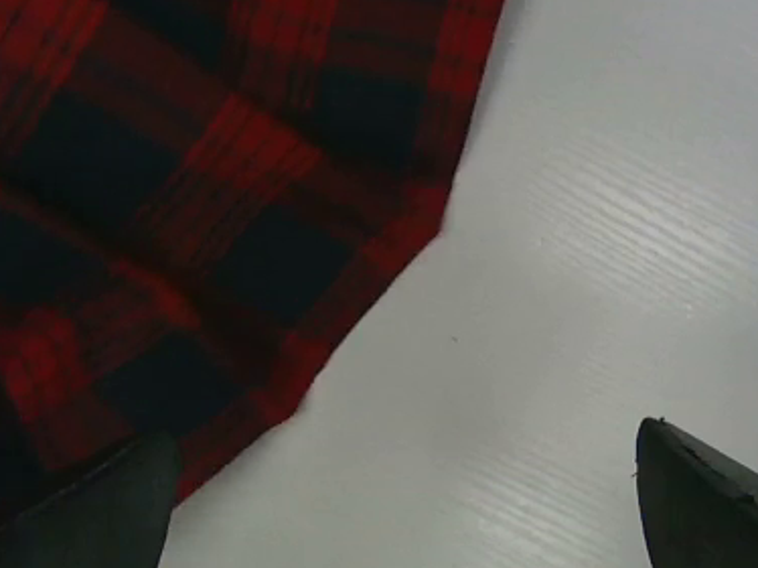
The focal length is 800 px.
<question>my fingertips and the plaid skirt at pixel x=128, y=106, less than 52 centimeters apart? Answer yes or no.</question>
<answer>Yes.</answer>
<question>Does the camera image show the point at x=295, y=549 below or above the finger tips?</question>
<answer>Below.</answer>
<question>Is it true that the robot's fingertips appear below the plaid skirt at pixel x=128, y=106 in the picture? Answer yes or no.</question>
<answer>Yes.</answer>
